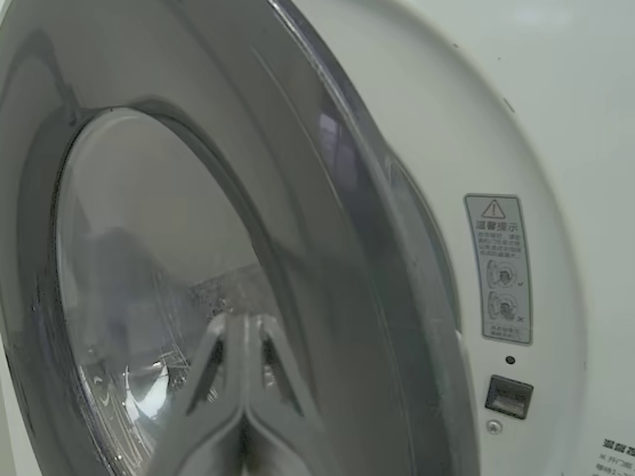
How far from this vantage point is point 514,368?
303 millimetres

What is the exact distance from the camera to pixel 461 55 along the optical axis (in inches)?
10.36

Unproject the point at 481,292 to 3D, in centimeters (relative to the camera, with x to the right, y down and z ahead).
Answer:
(8.2, 2.9, 30.3)

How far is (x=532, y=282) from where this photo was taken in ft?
0.948

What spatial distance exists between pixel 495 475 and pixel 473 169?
16.7cm

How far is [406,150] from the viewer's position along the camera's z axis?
29.8 centimetres

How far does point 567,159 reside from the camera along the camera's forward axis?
0.256m

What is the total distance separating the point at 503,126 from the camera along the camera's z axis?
0.272 m

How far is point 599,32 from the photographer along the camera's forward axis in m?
0.238

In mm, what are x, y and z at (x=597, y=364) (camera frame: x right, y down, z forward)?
(123, 57, 268)

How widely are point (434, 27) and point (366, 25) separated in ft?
0.113

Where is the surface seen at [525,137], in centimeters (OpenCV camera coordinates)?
(8.9, -4.3, 26.4)

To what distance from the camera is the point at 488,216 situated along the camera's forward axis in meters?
0.292

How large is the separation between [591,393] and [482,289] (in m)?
0.067

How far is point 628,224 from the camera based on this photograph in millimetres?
250
